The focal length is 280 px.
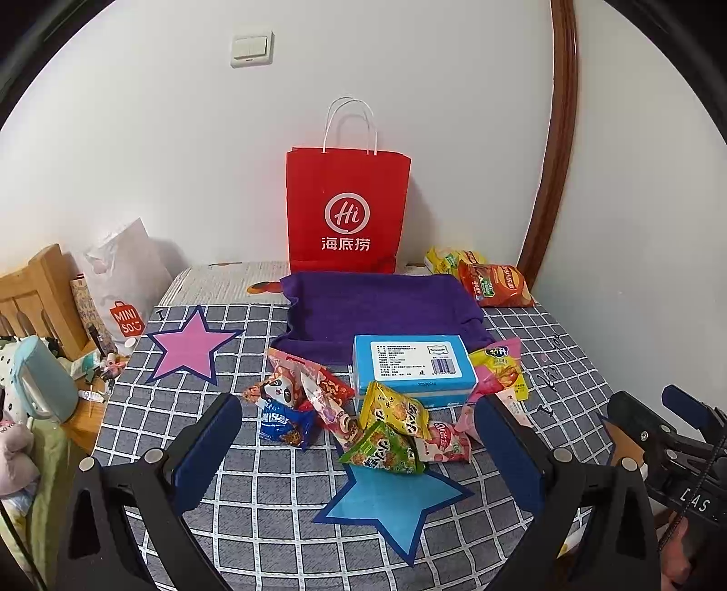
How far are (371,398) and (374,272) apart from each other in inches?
13.10

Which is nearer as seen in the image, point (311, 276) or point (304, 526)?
point (304, 526)

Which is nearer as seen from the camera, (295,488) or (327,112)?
(295,488)

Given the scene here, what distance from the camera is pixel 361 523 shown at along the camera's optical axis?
0.741ft

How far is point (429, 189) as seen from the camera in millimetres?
610

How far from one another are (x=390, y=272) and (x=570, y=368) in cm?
43.2

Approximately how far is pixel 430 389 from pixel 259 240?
20.00 inches

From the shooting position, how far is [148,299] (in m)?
0.492

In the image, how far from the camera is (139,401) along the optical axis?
0.293 metres

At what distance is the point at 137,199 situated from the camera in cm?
47.3

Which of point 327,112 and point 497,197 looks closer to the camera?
point 327,112

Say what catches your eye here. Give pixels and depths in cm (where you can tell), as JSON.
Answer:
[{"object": "white plastic shopping bag", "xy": [125, 277], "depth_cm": 43.7}, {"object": "bed", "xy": [254, 491], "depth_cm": 23.7}, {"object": "soft purple towel", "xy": [377, 309], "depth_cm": 51.6}, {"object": "stiff red paper bag", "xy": [347, 209], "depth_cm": 49.2}, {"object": "wooden headboard", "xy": [38, 300]}, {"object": "rigid blue box", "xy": [411, 368], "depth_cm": 33.7}]

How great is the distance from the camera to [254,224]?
1.935 ft

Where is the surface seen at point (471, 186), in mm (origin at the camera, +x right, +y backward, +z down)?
(286, -616, -329)

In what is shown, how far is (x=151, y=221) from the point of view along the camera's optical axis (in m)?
0.516

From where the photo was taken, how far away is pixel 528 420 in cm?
33.0

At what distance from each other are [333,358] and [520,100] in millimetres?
770

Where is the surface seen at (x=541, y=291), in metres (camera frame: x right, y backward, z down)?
(0.570, -0.736, -0.075)
